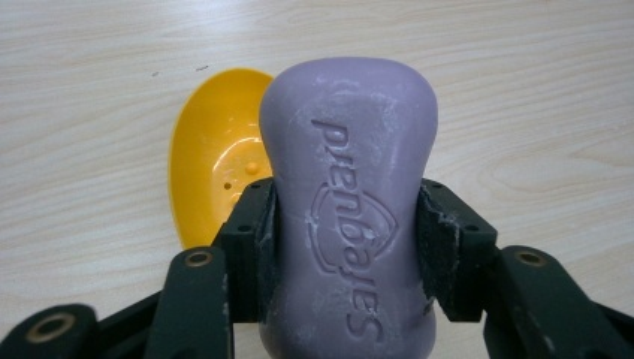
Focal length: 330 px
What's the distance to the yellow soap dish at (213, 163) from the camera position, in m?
0.175 metres.
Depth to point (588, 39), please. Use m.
0.302 metres.
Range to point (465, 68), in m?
0.269 metres.
